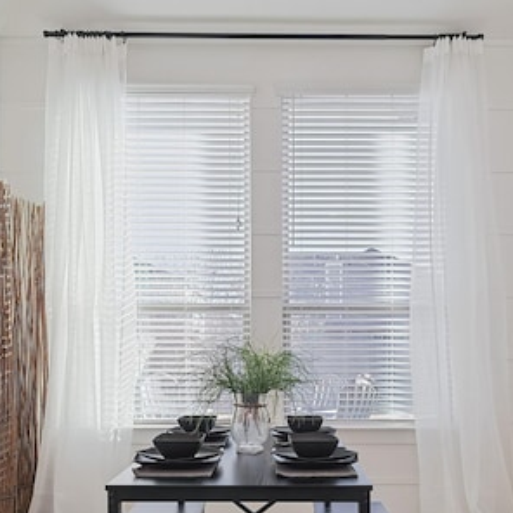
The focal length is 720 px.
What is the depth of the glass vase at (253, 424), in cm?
213.1
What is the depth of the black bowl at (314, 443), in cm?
181.4
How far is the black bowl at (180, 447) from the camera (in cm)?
178.8
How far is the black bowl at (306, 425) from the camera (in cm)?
204.7
